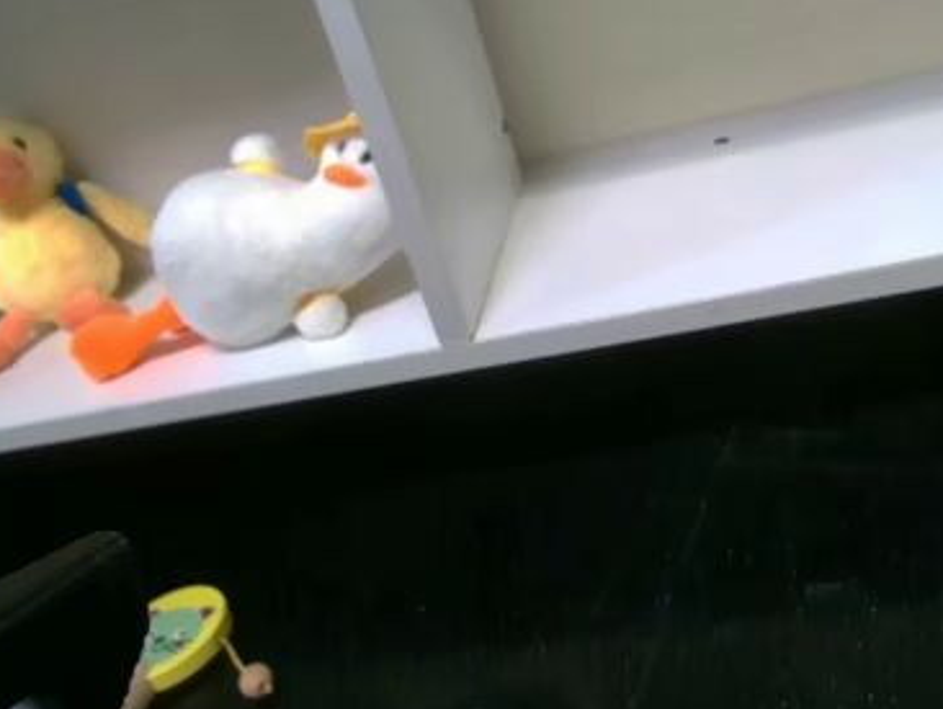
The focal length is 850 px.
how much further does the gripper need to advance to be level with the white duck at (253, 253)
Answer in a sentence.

Only counting the approach direction, the white duck at (253, 253) is forward of the fingertip plane by 23.2 cm.

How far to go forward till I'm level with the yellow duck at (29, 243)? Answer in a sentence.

The along-axis distance from the fingertips to the yellow duck at (29, 243) works out to 31.5 cm.

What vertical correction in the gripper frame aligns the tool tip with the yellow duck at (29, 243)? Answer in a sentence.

The TCP, moving up or down in the end effector's frame to center on the yellow duck at (29, 243), needs to go 10.6 cm down.

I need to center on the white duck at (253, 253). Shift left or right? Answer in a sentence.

To bring the tool in line with the white duck at (253, 253), nudge it left.

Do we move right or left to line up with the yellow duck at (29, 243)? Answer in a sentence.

To bring the tool in line with the yellow duck at (29, 243), nudge it left.

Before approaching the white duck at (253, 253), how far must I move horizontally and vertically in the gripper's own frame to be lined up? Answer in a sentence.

In the tool frame, pointing the fingers straight at the white duck at (253, 253) calls for a shift of 12.2 cm left and 7.1 cm down.

